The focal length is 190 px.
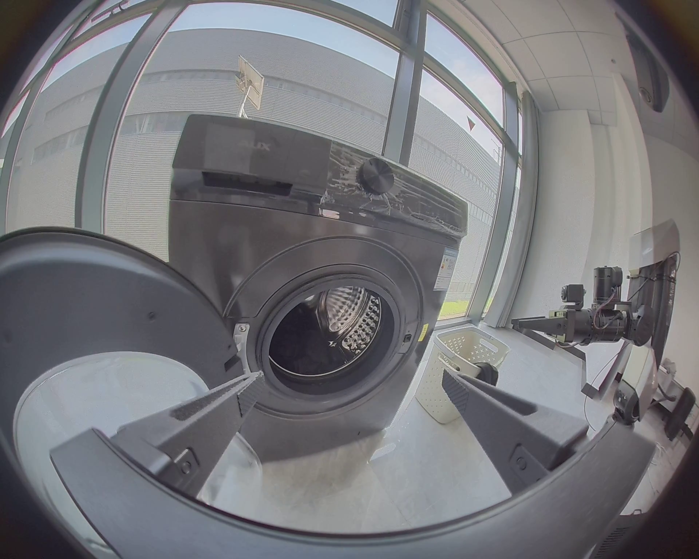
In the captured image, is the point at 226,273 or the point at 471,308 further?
the point at 471,308

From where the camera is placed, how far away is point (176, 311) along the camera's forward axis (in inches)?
5.36

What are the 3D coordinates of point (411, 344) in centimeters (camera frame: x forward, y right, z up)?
(47.7, 16.6, -17.7)

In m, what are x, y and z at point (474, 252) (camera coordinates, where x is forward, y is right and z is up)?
(1.580, 1.187, 0.254)

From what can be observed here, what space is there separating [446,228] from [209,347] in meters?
0.47

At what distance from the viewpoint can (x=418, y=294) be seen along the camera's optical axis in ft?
1.39

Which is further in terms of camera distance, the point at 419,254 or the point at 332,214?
the point at 419,254

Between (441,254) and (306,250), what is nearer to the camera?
(306,250)

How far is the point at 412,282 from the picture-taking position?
40.1 centimetres

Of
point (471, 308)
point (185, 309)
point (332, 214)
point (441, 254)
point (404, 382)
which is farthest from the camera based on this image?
point (471, 308)

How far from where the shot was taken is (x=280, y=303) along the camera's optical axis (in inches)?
11.47

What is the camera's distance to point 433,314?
47.4 centimetres

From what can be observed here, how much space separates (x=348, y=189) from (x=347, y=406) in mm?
514

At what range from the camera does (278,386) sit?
1.133ft

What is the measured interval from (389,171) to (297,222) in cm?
17.2

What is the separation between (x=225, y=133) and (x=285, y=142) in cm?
8.2

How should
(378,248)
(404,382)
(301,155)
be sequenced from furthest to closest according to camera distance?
(404,382)
(378,248)
(301,155)

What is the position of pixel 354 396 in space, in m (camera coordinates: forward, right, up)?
(0.452, 0.014, -0.314)

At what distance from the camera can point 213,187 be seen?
0.640 ft

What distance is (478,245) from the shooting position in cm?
158.5

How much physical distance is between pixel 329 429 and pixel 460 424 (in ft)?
2.07

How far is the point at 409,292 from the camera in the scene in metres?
0.41

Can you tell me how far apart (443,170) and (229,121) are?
1.35 meters
